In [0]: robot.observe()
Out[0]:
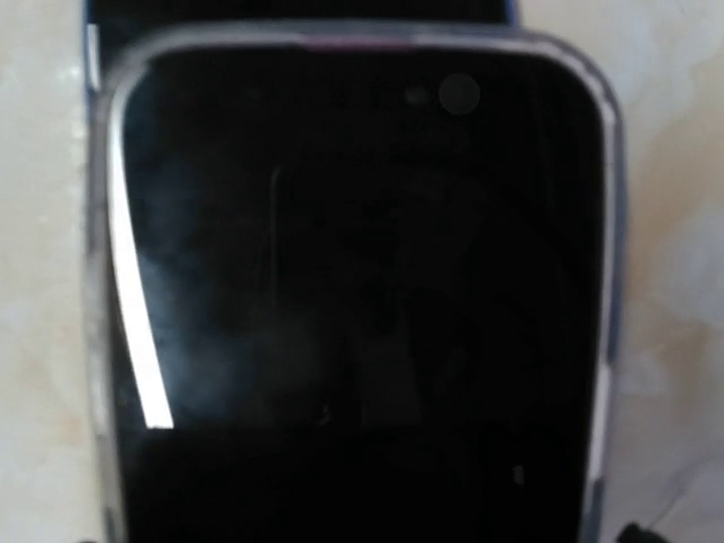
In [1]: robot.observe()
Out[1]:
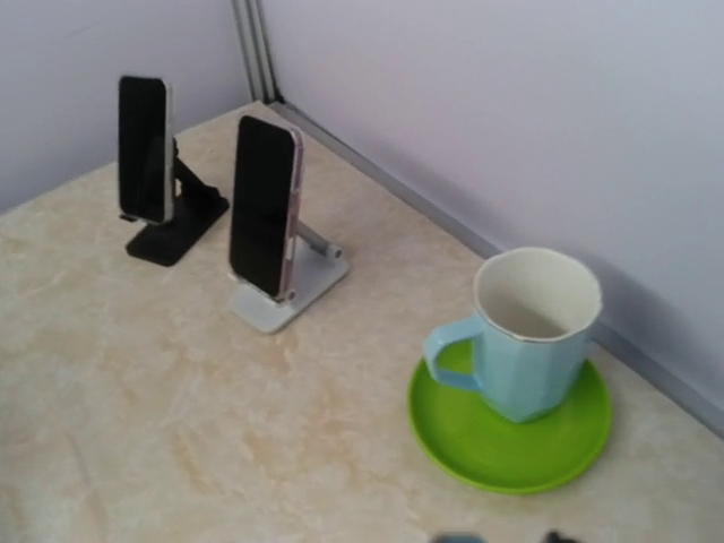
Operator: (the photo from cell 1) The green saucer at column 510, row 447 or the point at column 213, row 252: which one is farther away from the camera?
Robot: The point at column 213, row 252
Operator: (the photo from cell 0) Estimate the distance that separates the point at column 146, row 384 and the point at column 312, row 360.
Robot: 1.1 inches
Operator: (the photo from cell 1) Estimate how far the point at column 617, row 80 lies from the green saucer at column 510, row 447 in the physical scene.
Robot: 10.6 inches
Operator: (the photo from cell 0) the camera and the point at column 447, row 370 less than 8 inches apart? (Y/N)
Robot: Y
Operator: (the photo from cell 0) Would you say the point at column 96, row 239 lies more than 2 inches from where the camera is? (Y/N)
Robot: Y
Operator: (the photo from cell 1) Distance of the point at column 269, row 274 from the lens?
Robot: 19.0 inches
